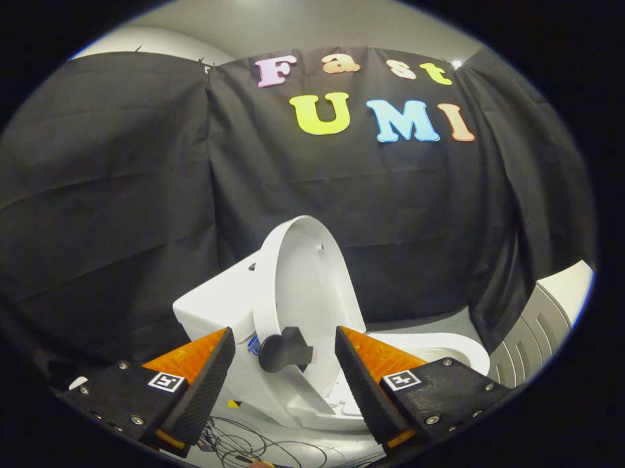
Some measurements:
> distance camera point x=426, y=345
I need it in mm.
503 mm
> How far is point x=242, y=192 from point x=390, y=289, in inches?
39.3 in
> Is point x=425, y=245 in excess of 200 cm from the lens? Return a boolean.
false
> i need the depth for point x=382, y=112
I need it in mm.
931 mm
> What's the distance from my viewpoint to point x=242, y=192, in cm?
104.9 cm
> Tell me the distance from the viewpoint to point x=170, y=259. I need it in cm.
76.8 cm
